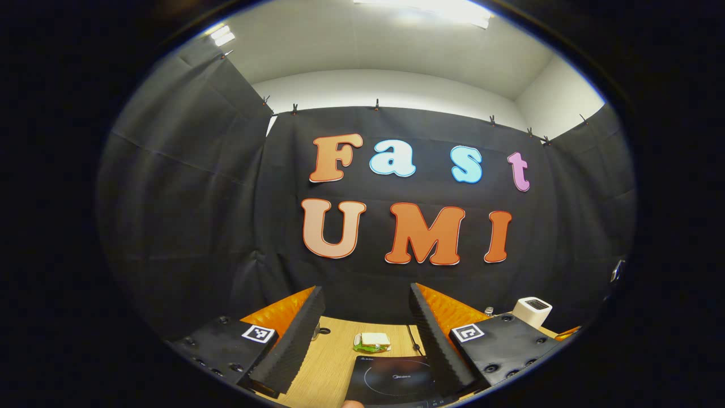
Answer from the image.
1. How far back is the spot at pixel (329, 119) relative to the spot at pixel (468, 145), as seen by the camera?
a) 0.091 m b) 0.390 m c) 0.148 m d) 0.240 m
c) 0.148 m
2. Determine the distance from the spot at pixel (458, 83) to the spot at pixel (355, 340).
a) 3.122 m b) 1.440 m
a) 3.122 m
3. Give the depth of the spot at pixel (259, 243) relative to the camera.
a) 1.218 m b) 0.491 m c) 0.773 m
c) 0.773 m
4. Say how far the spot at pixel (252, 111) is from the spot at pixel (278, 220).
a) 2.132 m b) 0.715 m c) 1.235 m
b) 0.715 m
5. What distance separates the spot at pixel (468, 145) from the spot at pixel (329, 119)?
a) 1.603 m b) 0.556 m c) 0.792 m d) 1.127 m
c) 0.792 m
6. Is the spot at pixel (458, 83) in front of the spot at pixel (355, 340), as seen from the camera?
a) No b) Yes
a) No
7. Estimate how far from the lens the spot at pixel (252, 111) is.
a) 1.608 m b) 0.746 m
b) 0.746 m
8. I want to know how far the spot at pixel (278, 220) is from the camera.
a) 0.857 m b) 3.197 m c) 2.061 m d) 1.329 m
a) 0.857 m
